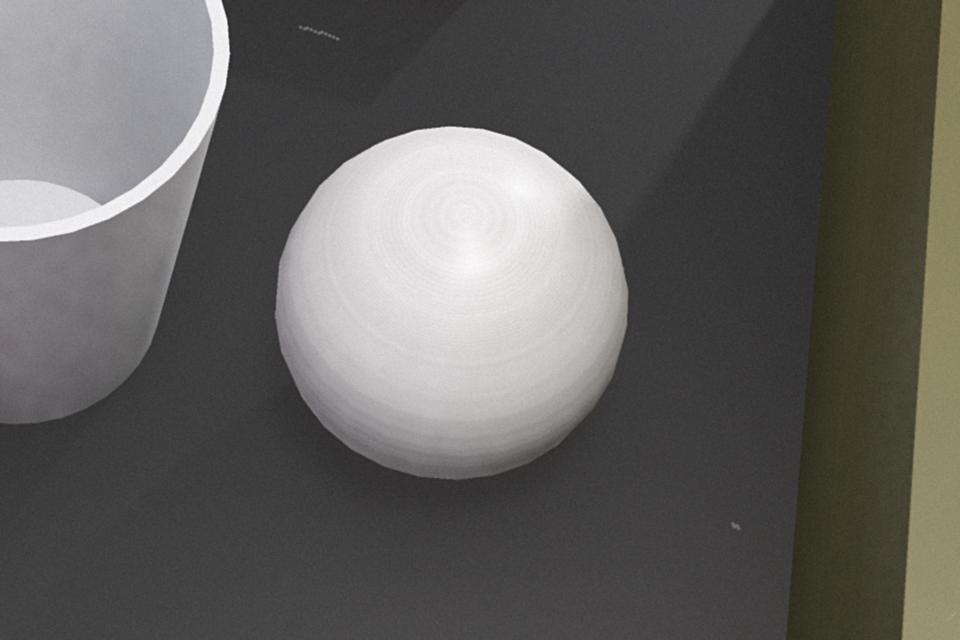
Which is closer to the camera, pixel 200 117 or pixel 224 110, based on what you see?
pixel 200 117

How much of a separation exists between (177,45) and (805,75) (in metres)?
0.170

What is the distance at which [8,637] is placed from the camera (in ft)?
2.649

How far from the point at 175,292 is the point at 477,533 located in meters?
0.087

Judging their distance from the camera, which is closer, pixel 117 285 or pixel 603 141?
pixel 117 285

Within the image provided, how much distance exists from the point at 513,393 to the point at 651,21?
0.144m

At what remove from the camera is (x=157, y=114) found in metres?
0.812

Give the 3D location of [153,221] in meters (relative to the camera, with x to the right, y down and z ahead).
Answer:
(-0.064, -0.019, 0.760)

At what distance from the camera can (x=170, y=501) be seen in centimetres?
82.5

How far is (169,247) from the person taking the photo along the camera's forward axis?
0.788 meters

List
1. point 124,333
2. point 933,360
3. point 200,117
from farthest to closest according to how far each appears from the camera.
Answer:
point 124,333, point 200,117, point 933,360

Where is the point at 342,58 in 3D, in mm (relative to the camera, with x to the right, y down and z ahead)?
(-31, -60, 883)

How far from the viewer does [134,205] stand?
2.436 feet

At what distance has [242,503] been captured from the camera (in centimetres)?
82.7

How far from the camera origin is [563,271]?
783 millimetres

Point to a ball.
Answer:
(451, 303)

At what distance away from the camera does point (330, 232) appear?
2.585 feet

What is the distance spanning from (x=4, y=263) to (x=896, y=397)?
0.179 m
